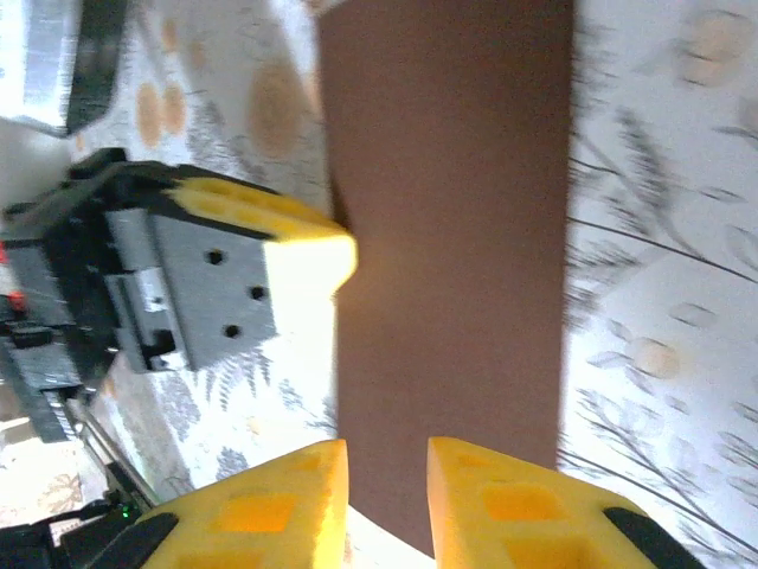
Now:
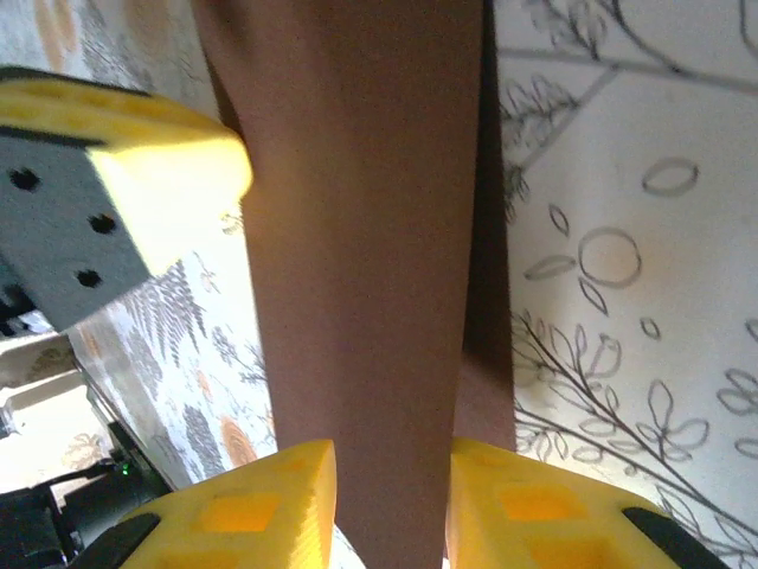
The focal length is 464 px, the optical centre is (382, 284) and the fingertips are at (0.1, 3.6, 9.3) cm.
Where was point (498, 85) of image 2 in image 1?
[576, 240]
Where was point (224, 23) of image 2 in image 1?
[355, 153]
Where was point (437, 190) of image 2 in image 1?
[524, 297]
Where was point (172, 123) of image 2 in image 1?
[308, 222]
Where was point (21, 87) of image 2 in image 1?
[201, 184]
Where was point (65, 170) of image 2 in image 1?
[242, 253]
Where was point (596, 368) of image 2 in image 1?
[638, 428]
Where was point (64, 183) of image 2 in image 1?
[238, 261]
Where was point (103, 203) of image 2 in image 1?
[261, 278]
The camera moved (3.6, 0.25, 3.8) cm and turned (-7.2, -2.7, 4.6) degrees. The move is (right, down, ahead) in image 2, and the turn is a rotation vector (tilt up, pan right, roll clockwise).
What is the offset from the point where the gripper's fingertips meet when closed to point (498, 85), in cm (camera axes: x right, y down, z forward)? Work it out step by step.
Same point in image 1: (576, 240)
Lens distortion: small
With the camera's turn undone = (576, 240) rotated by (7.2, 2.7, -4.6) degrees = (600, 161)
Shift in x = 600 - 498 = 102 px
Pixels from centre = 600 - 382 = 218 px
Depth = (focal length * move right - pixels from centre * move ahead) / shift = (464 * 3.6 - 218 * 3.8) / 102 = (1670.4 - 828.4) / 102 = 842 / 102 = 8.3 cm
Right of the camera = (x - centre x) * depth / focal length = (498 - 382) * 8.3 / 464 = 2.1 cm
Down from the camera = (y - centre y) * depth / focal length = (85 - 284) * 8.3 / 464 = -3.6 cm
Offset = (right, down, depth) - fingertips = (2.1, -3.6, 8.3) - (0.1, 3.6, 9.3) = (2.0, -7.2, -1.0) cm
Would closing now pinch that exact spot? no
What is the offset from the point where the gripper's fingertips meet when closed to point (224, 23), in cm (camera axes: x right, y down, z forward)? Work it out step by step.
Same point in image 1: (355, 153)
Lens distortion: small
With the camera's turn undone = (355, 153) rotated by (7.2, 2.7, -4.6) degrees = (363, 90)
Shift in x = 363 - 224 = 139 px
Pixels from centre = 363 - 382 = -19 px
Depth = (focal length * move right - pixels from centre * move ahead) / shift = (464 * 3.6 - (-19) * 3.8) / 139 = (1670.4 - (-72.2)) / 139 = 1742.6 / 139 = 12.5 cm
Right of the camera = (x - centre x) * depth / focal length = (224 - 382) * 12.5 / 464 = -4.3 cm
Down from the camera = (y - centre y) * depth / focal length = (23 - 284) * 12.5 / 464 = -7.0 cm
Offset = (right, down, depth) - fingertips = (-4.3, -7.0, 12.5) - (0.1, 3.6, 9.3) = (-4.4, -10.6, 3.2) cm
Would closing now pinch that exact spot? no
